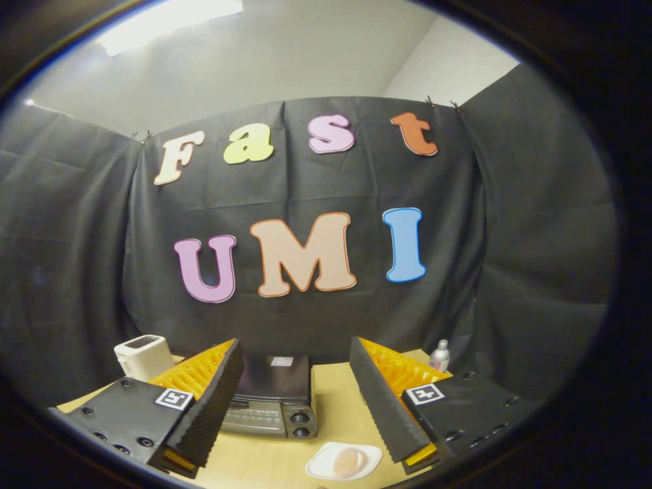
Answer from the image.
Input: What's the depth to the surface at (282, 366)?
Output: 46.4 cm or so.
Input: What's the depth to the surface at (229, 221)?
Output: 82.9 cm or so.
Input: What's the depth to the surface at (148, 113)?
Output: 90.7 cm or so.
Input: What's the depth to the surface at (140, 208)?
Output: 84.3 cm or so.
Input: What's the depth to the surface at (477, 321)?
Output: 80.7 cm or so.
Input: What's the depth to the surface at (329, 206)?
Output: 83.7 cm or so.
